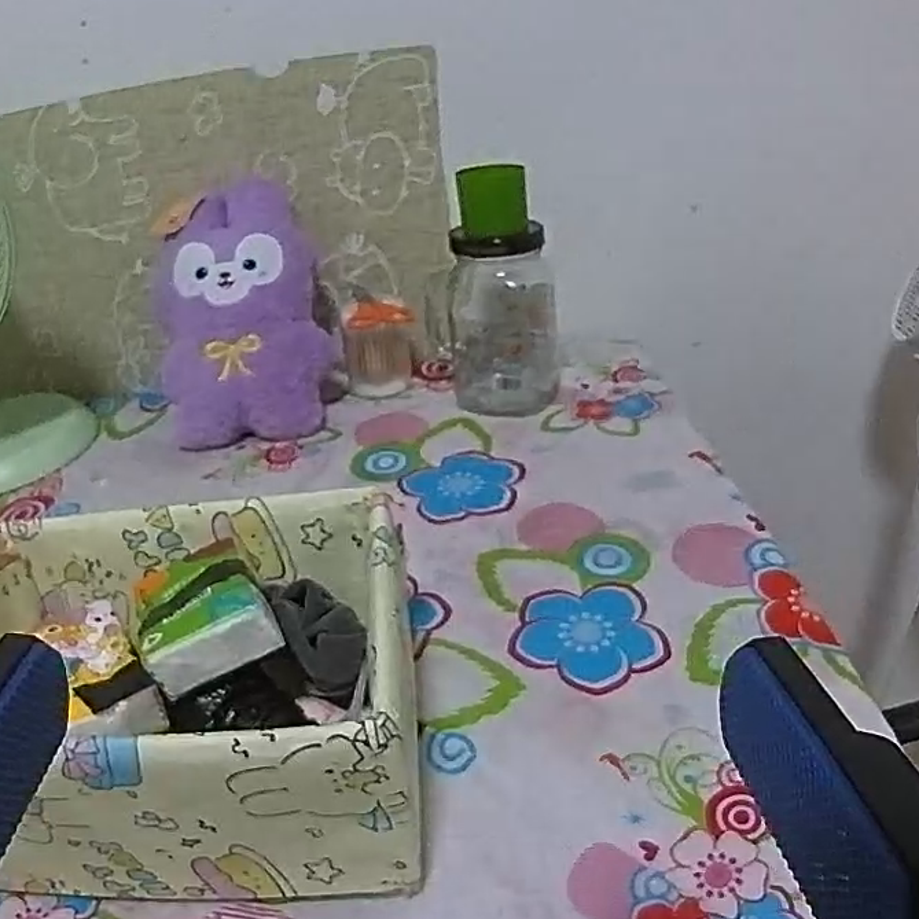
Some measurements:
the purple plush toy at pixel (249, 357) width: 12.6 centimeters
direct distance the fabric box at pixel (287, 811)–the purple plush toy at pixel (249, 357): 42.6 centimeters
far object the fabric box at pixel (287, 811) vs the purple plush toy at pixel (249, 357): the purple plush toy
